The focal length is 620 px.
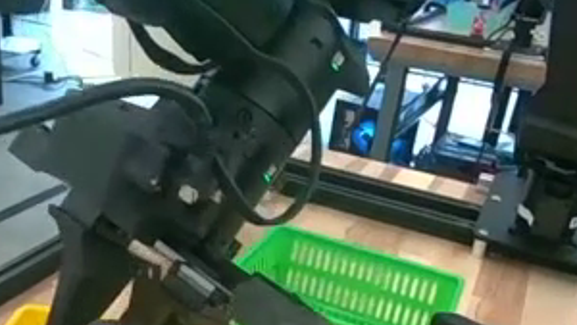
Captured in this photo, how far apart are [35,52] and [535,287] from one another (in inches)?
168.02

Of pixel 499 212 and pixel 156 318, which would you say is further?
pixel 499 212

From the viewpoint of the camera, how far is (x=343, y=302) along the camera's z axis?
0.500 m

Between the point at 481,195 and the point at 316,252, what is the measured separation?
0.340 m

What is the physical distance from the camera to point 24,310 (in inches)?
13.76

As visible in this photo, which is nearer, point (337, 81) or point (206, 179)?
point (206, 179)

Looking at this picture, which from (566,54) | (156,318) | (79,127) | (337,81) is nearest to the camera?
(79,127)

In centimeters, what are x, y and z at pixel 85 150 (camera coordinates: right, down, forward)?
(-7.8, -0.4, 23.5)

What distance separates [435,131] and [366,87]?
2616mm

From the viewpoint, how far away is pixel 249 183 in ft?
0.890

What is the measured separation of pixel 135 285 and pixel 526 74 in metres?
1.735

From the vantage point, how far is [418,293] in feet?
1.573

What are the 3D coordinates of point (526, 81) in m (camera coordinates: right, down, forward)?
(0.648, -0.216, 1.822)

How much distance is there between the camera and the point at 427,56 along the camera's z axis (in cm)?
192.0

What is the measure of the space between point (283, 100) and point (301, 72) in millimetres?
15

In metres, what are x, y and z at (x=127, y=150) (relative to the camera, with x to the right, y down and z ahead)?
(-0.059, -0.004, 0.225)

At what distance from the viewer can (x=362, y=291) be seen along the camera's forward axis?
1.621ft

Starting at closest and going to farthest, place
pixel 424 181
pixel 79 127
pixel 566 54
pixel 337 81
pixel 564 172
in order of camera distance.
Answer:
pixel 79 127, pixel 337 81, pixel 566 54, pixel 564 172, pixel 424 181

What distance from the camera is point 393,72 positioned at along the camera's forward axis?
1.973 metres

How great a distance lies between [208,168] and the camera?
244 mm

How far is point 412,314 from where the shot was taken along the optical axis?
0.482 meters

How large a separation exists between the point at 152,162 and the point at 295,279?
0.310 m

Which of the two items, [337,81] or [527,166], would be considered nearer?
[337,81]
